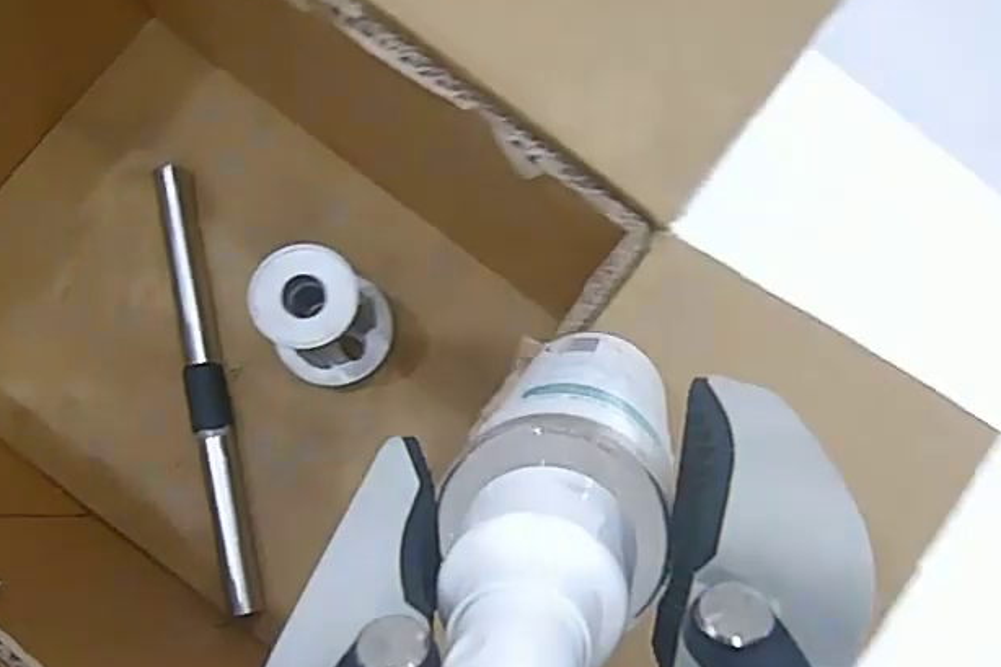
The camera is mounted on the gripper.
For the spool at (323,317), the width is 4.6 cm.
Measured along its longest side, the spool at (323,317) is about 7.2 cm.
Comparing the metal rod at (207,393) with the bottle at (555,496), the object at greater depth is the metal rod.
